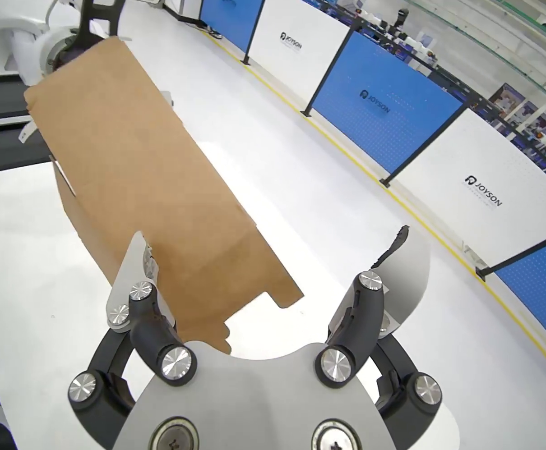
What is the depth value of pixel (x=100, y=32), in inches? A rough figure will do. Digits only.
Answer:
7
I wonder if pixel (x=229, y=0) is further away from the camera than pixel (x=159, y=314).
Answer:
yep
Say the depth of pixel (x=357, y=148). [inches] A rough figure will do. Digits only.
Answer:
111
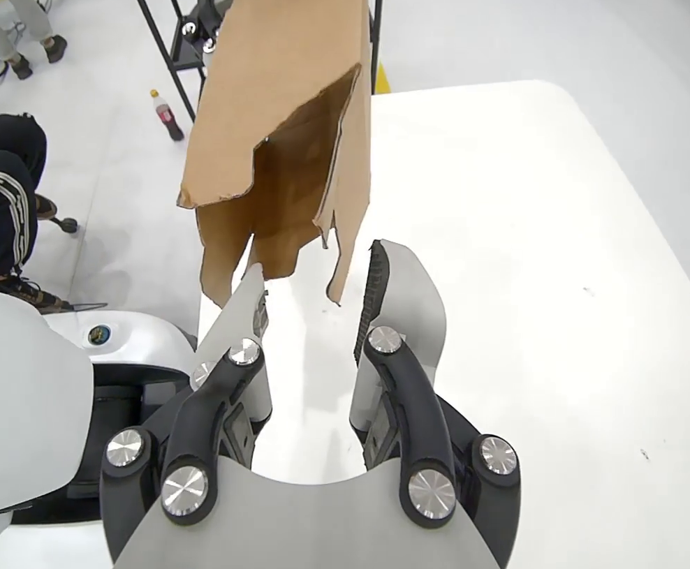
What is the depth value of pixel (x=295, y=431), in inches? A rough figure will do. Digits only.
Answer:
14
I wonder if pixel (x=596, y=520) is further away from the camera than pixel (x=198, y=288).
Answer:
nope
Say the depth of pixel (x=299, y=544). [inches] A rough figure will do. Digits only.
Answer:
2
